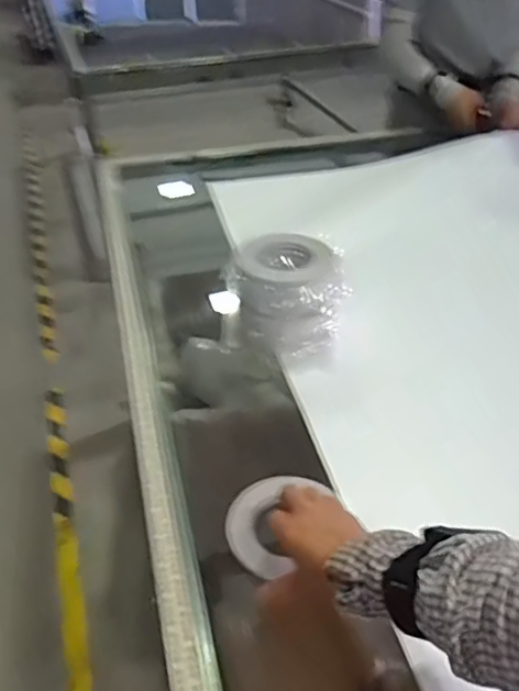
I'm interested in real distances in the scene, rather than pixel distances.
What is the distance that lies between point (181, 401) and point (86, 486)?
52.3 cm

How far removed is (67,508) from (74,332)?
0.77 m

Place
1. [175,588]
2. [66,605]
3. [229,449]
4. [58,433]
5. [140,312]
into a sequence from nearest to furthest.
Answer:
[175,588] < [140,312] < [229,449] < [66,605] < [58,433]

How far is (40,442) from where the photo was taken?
5.882 ft

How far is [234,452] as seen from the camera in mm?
1303

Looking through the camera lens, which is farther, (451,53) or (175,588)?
(451,53)

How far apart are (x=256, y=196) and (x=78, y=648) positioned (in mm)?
1088

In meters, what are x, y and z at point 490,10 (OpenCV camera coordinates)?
(0.538, -0.779, 1.443)

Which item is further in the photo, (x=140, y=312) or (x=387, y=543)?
(x=140, y=312)

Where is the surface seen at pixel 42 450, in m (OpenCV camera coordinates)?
(-0.606, 0.294, 1.780)

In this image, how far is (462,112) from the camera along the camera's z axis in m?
1.46

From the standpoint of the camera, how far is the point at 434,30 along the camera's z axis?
57.91 inches

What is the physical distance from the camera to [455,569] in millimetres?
418

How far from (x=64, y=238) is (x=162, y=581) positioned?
232.5 centimetres

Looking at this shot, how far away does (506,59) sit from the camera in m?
1.51

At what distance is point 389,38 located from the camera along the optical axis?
1.55 m

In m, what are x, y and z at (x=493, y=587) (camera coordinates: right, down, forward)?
(0.144, 0.149, 0.389)

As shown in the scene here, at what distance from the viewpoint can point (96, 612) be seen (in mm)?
1449

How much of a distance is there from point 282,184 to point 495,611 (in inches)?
48.84

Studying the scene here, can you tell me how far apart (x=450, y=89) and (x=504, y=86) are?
13.1cm

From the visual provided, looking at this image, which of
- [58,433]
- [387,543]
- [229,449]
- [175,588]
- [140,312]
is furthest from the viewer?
[58,433]

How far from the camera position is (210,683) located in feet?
1.80

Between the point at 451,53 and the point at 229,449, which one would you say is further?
the point at 451,53
